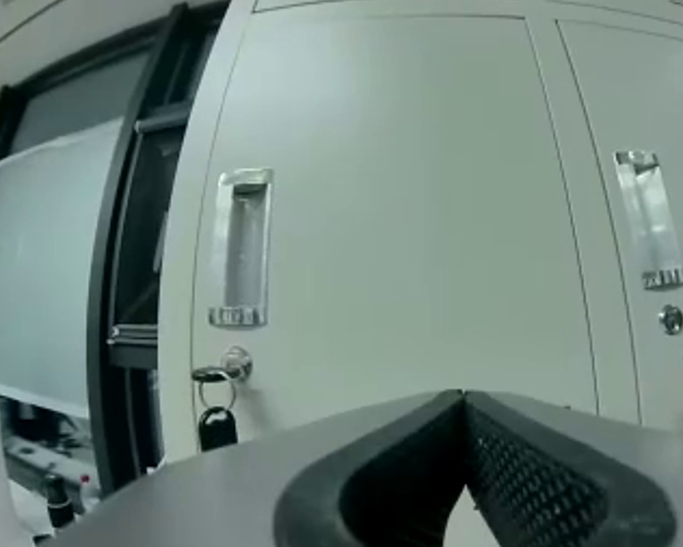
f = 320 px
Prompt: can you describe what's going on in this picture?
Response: a gripper with dark, textured fingers is in front of a pale cabinet with metal recessed handles and locks. a key is sitting in one of the locks with another dark piece hanging from its ring. off to the left there's a dark-framed window with a pale covering and a bit of clutter below it.

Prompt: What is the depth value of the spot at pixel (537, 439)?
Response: 6.4 centimeters

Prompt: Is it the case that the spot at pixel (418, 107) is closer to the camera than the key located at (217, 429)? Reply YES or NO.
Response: NO

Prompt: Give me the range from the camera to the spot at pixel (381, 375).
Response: 19.2 centimeters

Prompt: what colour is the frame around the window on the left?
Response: it's black or a very dark grey.

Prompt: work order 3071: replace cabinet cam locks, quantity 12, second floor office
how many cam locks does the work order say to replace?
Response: it says to replace 12 cam locks.

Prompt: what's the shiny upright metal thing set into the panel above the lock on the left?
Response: that's a recessed pull handle for the cabinet door.

